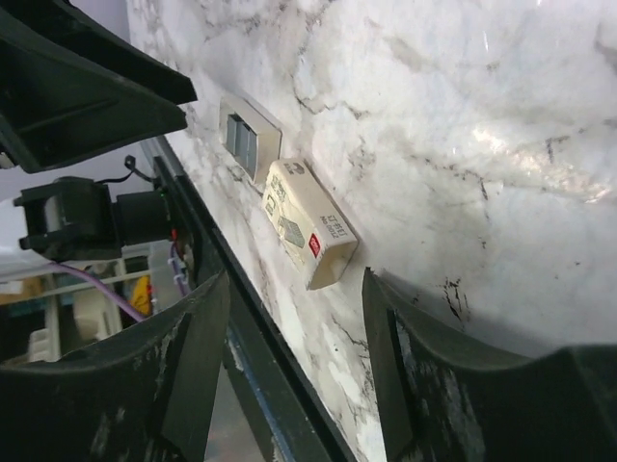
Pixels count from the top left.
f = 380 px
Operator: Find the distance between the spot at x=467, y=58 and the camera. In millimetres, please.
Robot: Approx. 99 millimetres.
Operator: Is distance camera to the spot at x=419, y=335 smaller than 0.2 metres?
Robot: Yes.
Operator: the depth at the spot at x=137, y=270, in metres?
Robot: Approx. 2.718 metres.
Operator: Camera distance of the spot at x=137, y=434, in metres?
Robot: Approx. 0.069 metres.
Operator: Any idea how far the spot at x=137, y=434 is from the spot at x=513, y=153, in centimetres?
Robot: Approx. 10.3 centimetres.
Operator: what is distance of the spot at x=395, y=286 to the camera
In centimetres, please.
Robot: Approx. 14.1 centimetres.
